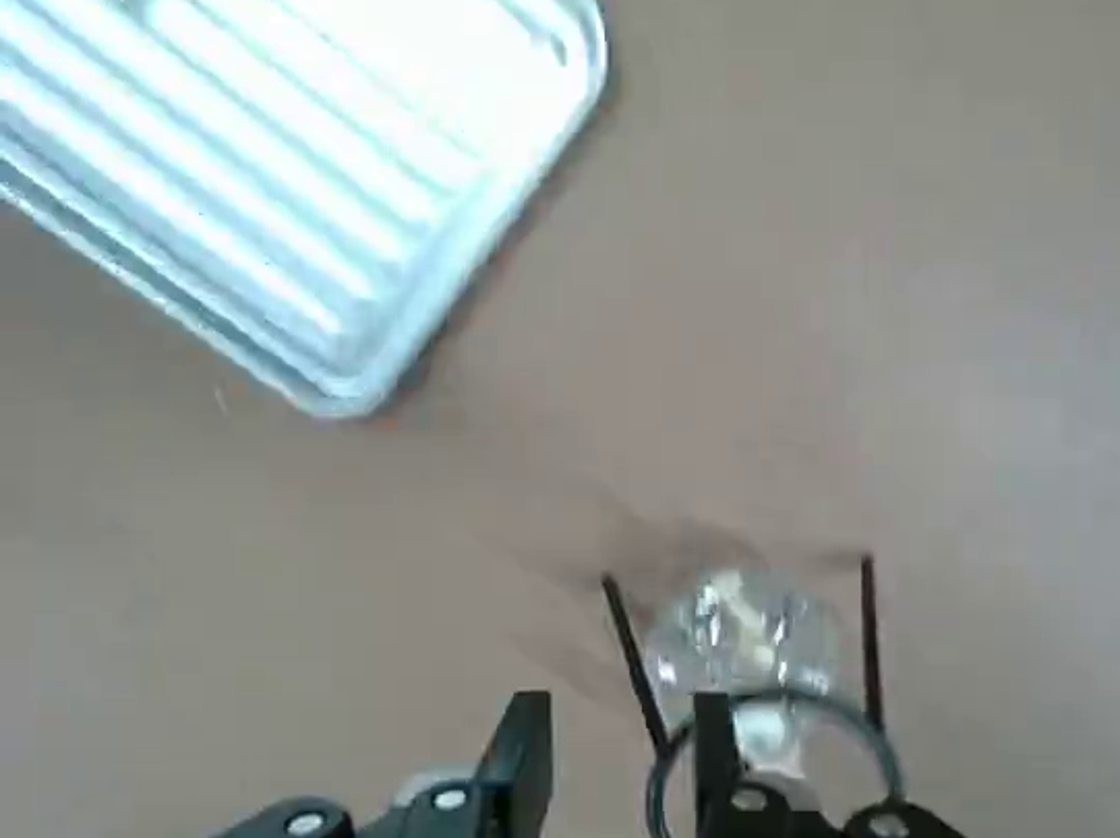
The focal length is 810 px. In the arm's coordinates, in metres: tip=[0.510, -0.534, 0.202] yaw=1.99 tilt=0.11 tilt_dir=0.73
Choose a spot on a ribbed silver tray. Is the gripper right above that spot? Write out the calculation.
Ribbed silver tray: pixel (297, 152)
Where the gripper would land: (639, 483)
Offset right in the picture ≈ -0.133 m
Offset up in the picture ≈ 0.140 m
Picture right, in the arm's axes = (cos(yaw), sin(yaw)) = (cos(1.99), sin(1.99)) = (-0.407, 0.913)
Picture up, in the arm's axes = (-sin(yaw), cos(yaw)) = (-0.913, -0.407)
Move = offset right × picture right + offset up × picture up = -0.133 × (-0.407, 0.913) + 0.140 × (-0.913, -0.407) = (-0.074, -0.178) m
Goal = tip + move = (0.510, -0.534) + (-0.074, -0.178) = (0.436, -0.712) m
Length of the move = √((-0.074)² + (-0.178)²) = 0.193 m
Lined up (within 0.02 m)? 0.193 ≥ 0.02, so no
